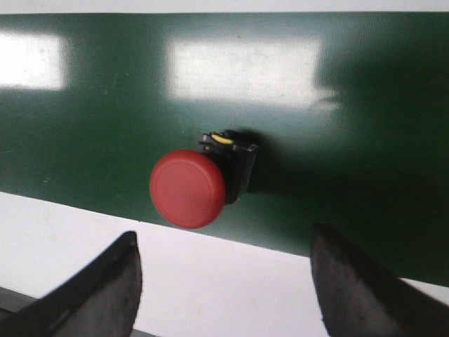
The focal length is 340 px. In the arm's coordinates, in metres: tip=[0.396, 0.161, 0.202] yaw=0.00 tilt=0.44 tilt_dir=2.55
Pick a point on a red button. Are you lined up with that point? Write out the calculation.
Red button: pixel (187, 189)
Spot straight below the gripper: (292, 190)
Offset right in the image ~ -0.039 m
Offset up in the image ~ 0.012 m
Image right, in the arm's axes = (cos(yaw), sin(yaw)) = (cos(0.00), sin(0.00)) = (1.000, 0.000)
Image up, in the arm's axes = (-sin(yaw), cos(yaw)) = (0.000, 1.000)
Move = offset right * image right + offset up * image up = -0.039 * (1.000, 0.000) + 0.012 * (0.000, 1.000) = (-0.039, 0.012) m
Target = tip + move = (0.396, 0.161) + (-0.039, 0.012) = (0.357, 0.173) m
Distance to move = sqrt((-0.039)**2 + 0.012**2) = 0.041 m
Lined up (within 0.02 m)? 0.041 >= 0.02, so no
